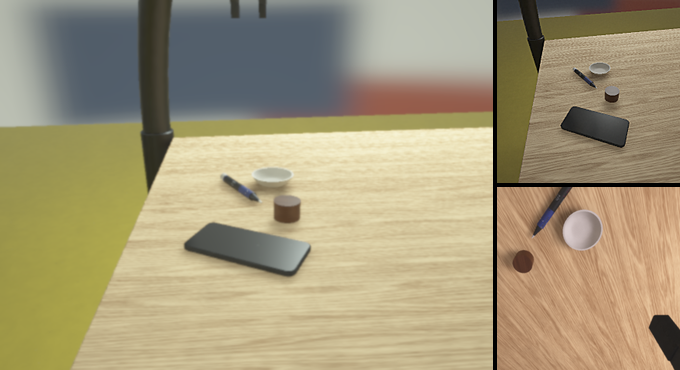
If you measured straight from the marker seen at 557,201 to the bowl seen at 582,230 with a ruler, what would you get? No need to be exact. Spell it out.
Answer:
Three inches
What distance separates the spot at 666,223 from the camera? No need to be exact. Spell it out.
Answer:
Fifteen inches
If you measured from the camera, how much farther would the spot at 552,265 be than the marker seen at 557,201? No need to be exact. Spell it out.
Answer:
Three inches
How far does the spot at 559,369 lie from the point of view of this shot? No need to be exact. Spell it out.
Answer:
Twenty-four inches
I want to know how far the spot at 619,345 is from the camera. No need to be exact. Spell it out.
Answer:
Twenty-two inches
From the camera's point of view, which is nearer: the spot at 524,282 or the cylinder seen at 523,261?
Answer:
The cylinder seen at 523,261
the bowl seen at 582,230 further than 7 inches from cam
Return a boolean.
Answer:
True
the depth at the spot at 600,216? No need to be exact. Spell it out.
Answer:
Fourteen inches
